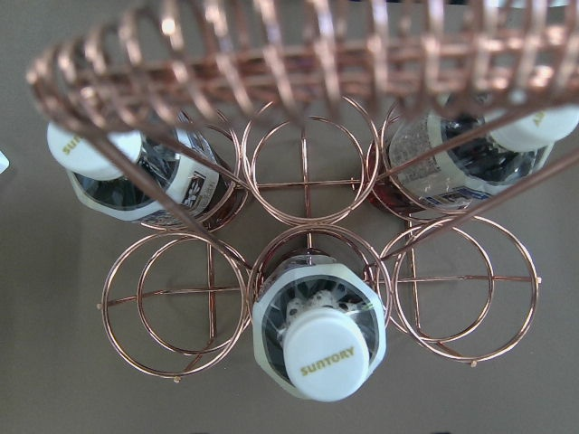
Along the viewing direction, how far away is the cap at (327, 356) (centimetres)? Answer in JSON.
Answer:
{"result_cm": 14.7}
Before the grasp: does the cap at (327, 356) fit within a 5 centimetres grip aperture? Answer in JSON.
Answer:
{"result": true}
